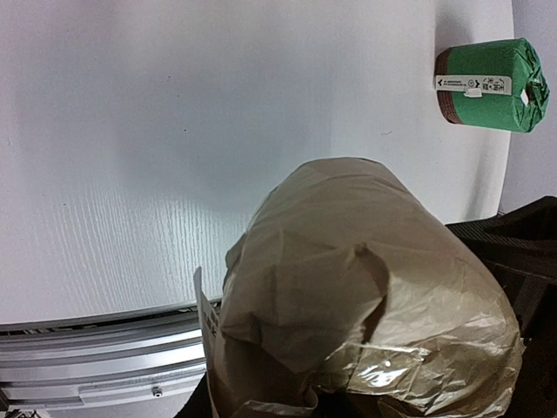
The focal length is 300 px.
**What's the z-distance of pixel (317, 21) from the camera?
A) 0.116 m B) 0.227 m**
B

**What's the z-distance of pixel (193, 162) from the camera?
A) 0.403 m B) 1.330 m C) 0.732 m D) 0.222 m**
D

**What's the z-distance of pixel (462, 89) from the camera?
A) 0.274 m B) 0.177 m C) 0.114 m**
A

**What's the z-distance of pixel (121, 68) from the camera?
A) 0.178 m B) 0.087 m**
A

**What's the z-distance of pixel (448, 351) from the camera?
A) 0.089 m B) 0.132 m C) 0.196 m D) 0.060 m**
D

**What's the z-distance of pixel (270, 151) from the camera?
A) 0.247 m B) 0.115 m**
A

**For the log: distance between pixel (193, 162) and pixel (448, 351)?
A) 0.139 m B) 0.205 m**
B

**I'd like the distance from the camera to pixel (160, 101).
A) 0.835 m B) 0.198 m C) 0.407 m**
B

